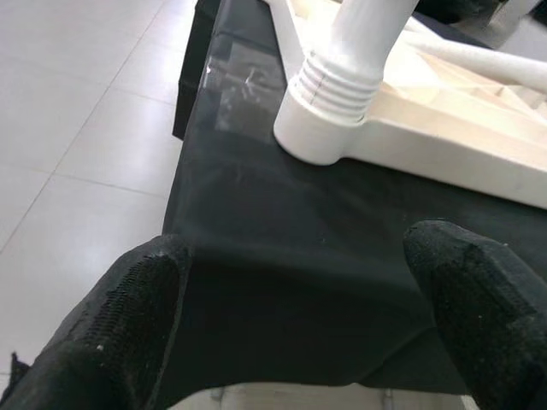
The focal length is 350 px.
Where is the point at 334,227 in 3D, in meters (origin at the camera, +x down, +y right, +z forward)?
(0.012, 0.034, 0.190)

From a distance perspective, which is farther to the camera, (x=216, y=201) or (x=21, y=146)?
(x=21, y=146)

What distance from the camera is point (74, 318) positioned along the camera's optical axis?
0.208ft

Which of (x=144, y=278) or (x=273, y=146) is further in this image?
(x=273, y=146)

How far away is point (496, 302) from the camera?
0.065 meters

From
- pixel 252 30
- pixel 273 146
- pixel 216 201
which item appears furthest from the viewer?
pixel 252 30

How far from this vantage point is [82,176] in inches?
35.80

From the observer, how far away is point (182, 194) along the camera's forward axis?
0.173 metres

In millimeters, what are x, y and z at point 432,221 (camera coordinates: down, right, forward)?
(5, 46, 99)

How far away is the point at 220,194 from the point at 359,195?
3.57 inches

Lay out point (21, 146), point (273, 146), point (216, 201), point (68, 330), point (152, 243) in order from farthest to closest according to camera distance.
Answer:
point (21, 146)
point (273, 146)
point (216, 201)
point (152, 243)
point (68, 330)

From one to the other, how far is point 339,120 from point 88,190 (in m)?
0.862

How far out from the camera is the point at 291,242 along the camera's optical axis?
0.562 feet

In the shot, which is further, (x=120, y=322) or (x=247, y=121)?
(x=247, y=121)

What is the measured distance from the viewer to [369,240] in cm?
19.3

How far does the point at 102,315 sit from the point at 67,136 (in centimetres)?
107.3

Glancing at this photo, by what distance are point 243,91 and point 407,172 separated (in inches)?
5.32

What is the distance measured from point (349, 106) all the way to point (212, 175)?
8.8 cm

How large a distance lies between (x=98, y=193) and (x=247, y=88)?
0.770 meters

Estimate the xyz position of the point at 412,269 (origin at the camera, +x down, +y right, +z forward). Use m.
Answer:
(0.018, 0.040, 0.097)

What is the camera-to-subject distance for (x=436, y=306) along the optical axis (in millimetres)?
83

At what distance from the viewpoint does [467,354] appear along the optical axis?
0.070m

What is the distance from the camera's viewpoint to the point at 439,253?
0.276 ft
